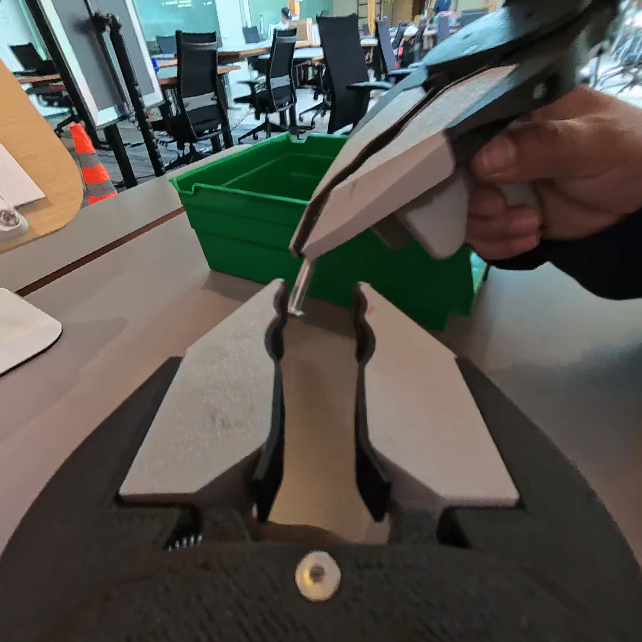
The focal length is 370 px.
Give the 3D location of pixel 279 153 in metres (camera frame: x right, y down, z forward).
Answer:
(-0.055, -0.223, 0.490)

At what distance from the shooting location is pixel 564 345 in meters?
0.30

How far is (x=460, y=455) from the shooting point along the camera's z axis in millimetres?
70

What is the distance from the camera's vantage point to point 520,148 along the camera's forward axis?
150 millimetres

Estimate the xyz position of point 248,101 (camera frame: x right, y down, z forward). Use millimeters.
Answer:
(-718, -2184, 3666)

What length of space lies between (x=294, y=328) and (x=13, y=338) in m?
0.25

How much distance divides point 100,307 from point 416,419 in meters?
0.38

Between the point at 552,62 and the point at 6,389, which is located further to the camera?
the point at 6,389

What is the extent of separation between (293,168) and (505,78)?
0.41 metres

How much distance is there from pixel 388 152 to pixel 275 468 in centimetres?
11.8

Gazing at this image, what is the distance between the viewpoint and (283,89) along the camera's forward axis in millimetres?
3693

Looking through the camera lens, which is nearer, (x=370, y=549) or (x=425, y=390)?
(x=370, y=549)

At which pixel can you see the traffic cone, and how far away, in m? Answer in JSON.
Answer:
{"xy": [91, 167], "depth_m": 1.666}

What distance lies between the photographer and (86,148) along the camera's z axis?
5.340 ft

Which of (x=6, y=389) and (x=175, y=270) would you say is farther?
(x=175, y=270)

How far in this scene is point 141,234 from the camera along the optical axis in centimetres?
51.0

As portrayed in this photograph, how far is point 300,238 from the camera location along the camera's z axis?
15.1cm

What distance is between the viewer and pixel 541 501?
0.06 m

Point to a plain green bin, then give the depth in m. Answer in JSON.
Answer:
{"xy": [244, 211], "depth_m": 0.330}
